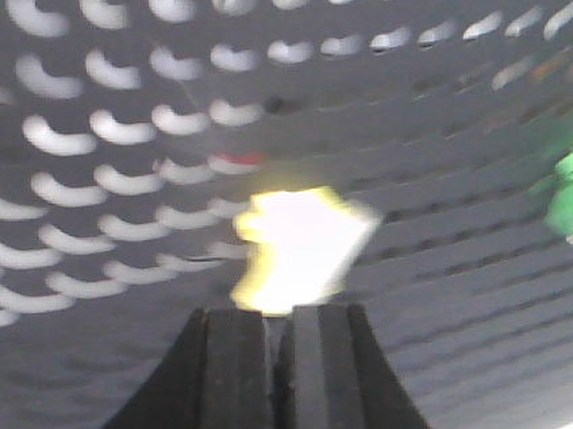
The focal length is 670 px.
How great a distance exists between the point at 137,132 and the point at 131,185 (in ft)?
0.05

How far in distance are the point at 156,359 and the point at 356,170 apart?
0.295 ft

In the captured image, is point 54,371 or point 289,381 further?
point 54,371

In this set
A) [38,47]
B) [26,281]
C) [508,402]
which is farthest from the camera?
[508,402]

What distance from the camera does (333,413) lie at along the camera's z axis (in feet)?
0.28

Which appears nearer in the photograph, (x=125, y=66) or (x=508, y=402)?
(x=125, y=66)

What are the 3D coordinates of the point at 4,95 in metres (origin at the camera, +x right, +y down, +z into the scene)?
(-0.068, -0.029, 0.159)

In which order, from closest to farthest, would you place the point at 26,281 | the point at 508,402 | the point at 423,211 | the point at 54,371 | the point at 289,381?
1. the point at 289,381
2. the point at 26,281
3. the point at 54,371
4. the point at 423,211
5. the point at 508,402

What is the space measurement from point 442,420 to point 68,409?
0.551 feet

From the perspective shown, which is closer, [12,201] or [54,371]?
[12,201]

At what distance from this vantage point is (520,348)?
0.30m

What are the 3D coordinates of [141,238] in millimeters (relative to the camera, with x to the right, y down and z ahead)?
(-42, 7, 195)

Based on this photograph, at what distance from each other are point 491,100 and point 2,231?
0.509 ft

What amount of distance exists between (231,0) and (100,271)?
0.284 feet

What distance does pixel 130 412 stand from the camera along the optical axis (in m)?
0.08

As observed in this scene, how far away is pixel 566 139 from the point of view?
24.5cm

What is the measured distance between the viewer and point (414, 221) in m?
0.23

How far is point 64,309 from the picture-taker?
0.20 metres

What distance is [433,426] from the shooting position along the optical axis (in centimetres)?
30.7

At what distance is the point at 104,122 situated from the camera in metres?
0.17

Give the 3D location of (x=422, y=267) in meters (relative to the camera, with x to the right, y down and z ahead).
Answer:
(0.050, 0.020, 0.249)

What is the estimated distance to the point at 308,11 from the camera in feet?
0.59

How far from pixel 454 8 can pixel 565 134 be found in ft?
0.25
